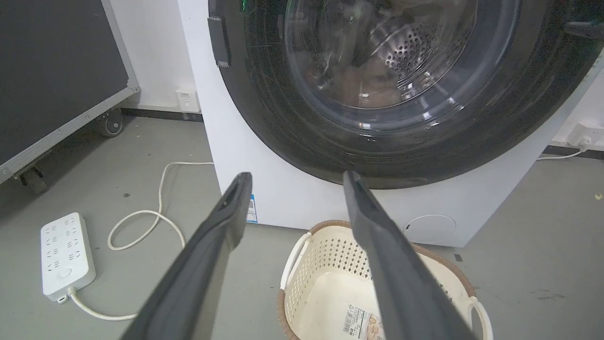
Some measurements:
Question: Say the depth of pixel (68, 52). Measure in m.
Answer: approximately 0.711 metres

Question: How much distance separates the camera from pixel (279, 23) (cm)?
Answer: approximately 32.3 centimetres

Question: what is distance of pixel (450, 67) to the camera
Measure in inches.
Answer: approximately 13.9 inches

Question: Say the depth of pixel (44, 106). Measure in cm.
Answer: approximately 66.0 centimetres

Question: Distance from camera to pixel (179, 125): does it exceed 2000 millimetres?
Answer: nope

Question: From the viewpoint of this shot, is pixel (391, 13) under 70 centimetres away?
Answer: yep

